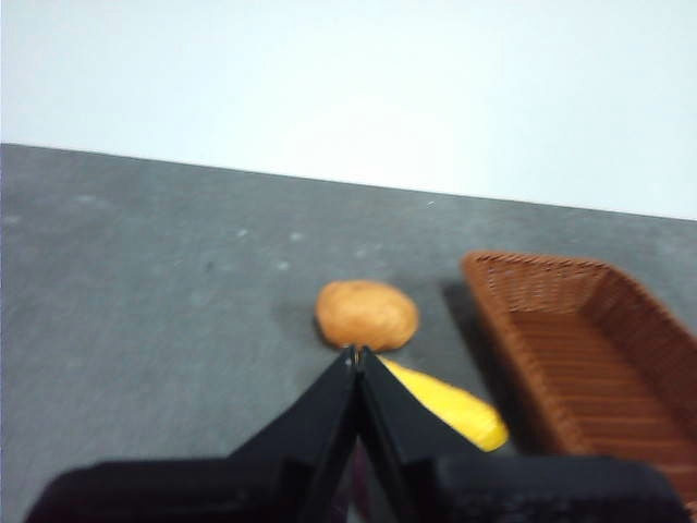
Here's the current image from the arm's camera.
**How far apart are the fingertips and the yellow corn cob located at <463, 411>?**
It's 0.251 m.

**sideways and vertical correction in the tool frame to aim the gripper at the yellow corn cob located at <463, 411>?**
It's 0.077 m right and 0.154 m down.

